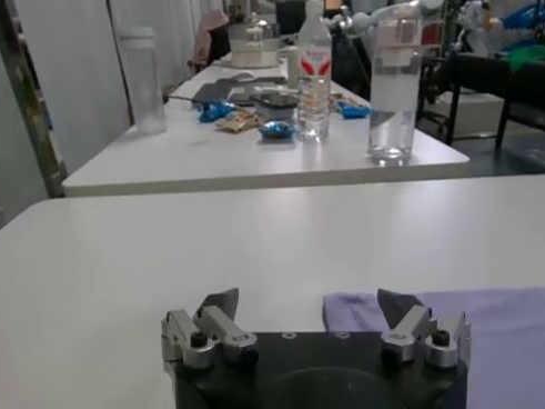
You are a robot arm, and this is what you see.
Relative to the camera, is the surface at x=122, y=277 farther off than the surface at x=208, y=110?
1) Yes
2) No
2
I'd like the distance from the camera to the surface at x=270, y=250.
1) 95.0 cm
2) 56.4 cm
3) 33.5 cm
3
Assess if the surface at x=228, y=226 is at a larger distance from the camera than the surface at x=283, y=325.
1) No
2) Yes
2
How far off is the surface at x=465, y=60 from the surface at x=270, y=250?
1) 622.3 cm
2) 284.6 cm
2
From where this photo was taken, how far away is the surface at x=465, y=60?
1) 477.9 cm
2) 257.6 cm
2
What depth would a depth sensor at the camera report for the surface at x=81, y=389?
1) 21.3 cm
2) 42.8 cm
1
